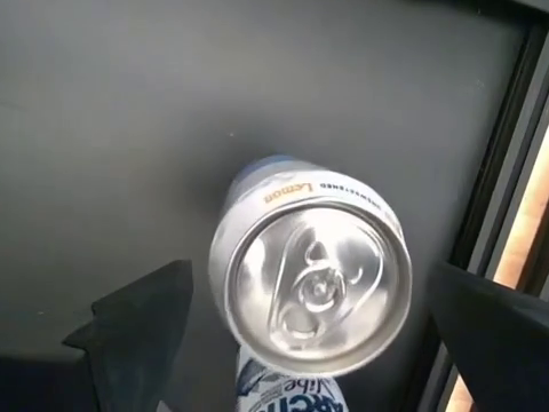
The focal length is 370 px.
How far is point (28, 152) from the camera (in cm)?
20.5
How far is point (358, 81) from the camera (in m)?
0.22
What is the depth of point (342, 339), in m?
0.11
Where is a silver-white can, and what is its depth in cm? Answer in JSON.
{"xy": [311, 267], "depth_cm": 10.8}
